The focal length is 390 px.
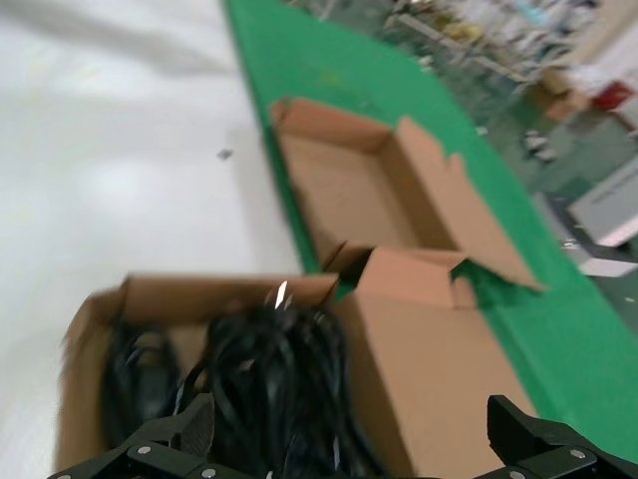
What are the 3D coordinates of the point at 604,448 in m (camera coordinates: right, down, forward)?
(0.330, 0.241, 0.451)

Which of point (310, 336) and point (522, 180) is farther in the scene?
point (522, 180)

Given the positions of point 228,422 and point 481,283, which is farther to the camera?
point 481,283

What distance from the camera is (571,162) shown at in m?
4.086

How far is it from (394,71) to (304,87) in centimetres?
35.8

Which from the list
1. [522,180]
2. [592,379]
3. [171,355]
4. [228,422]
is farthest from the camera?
[522,180]

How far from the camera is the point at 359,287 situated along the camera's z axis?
37.0cm

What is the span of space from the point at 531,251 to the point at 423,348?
40.5cm

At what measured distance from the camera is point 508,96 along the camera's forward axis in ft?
15.327

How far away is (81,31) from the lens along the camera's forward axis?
49.2cm

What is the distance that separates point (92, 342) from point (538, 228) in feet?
2.488

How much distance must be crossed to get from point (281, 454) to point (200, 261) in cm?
18.8

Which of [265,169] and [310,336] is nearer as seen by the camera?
[310,336]

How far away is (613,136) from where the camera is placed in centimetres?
571.2

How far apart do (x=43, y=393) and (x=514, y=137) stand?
426.9 cm

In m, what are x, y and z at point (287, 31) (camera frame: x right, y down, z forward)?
(-0.068, -0.423, 0.780)

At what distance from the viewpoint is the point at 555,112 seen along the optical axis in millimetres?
4906

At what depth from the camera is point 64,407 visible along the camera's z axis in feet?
0.690

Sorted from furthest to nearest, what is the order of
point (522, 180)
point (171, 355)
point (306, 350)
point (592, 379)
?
point (522, 180)
point (592, 379)
point (306, 350)
point (171, 355)

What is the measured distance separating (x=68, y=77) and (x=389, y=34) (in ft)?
14.128

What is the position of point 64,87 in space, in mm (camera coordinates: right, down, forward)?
(-279, -168, 419)

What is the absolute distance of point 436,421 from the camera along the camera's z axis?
328 millimetres

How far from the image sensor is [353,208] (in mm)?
517
